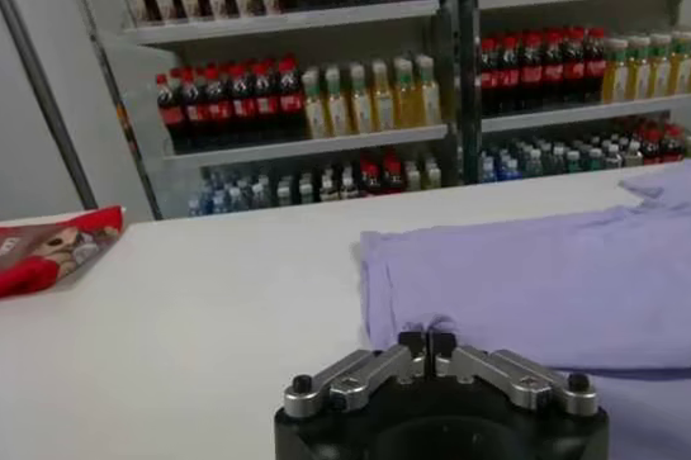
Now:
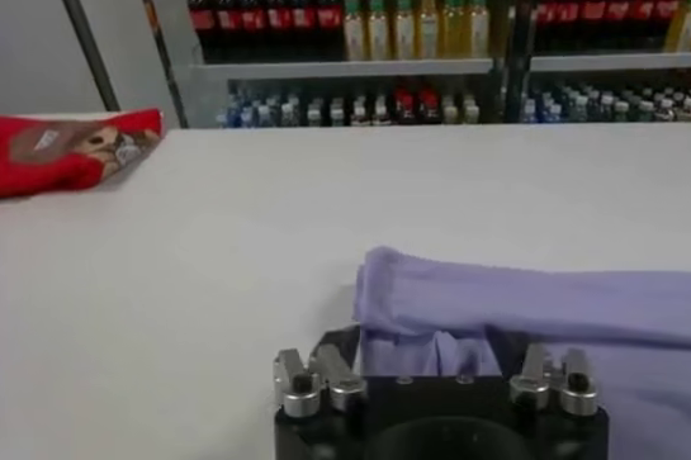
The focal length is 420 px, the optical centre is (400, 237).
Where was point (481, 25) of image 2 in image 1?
[432, 97]
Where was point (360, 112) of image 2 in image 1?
[328, 184]
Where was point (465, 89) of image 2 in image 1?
[428, 153]
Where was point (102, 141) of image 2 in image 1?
[60, 242]
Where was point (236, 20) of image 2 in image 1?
[204, 113]
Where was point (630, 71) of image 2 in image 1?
[577, 123]
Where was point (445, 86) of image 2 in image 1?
[407, 153]
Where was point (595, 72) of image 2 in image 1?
[543, 127]
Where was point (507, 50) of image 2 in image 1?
[457, 115]
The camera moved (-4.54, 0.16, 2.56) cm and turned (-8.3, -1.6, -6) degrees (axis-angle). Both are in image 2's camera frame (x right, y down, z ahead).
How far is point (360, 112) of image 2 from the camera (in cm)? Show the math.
In image 1: (328, 184)
Lens distortion: small
With the camera's turn undone = (328, 184) rotated by (8.3, 1.6, 6) degrees = (347, 114)
Parallax in x = 347 - 360 = -13 px
Pixels from centre = 347 - 400 = -53 px
Depth = (focal length * move right - pixels from centre * move ahead) / parallax = (420 * (-4.54) - (-53) * 2.56) / (-13) = (-1906.8 - (-135.68)) / (-13) = -1771.12 / (-13) = 136.2 cm
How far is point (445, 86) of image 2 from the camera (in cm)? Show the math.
In image 1: (407, 153)
Lens distortion: small
With the camera's turn undone = (407, 153) rotated by (8.3, 1.6, 6) degrees = (432, 89)
Parallax in x = 432 - 445 = -13 px
Pixels from centre = 432 - 400 = 32 px
Depth = (focal length * move right - pixels from centre * move ahead) / parallax = (420 * (-4.54) - 32 * 2.56) / (-13) = (-1906.8 - 81.92) / (-13) = -1988.72 / (-13) = 153.0 cm
